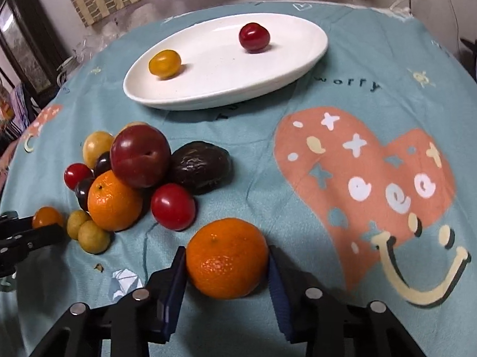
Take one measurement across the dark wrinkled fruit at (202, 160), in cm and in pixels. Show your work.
True size ≈ 3.7 cm
Endpoints: (190, 192), (210, 143)
Size in the image = √((210 − 190)² + (192 − 143)²) = 53 px
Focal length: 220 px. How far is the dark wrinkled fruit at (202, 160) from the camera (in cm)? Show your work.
Depth = focal length × true size ÷ size in the image = 220 × 3.7 ÷ 53 = 15.4 cm
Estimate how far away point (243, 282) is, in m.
0.099
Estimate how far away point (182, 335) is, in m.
0.113
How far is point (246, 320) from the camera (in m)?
0.109
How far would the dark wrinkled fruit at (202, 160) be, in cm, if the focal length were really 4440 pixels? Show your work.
Depth = focal length × true size ÷ size in the image = 4440 × 3.7 ÷ 53 = 310.0 cm
